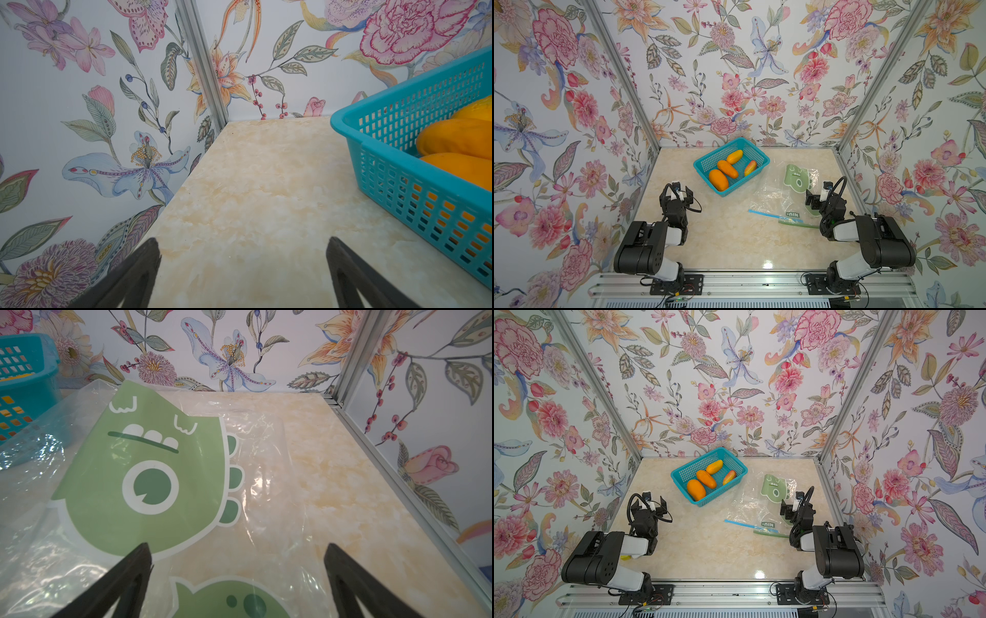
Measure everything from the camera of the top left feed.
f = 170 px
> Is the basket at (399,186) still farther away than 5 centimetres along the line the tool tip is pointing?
Yes.
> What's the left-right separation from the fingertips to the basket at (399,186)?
15.2 centimetres to the right.
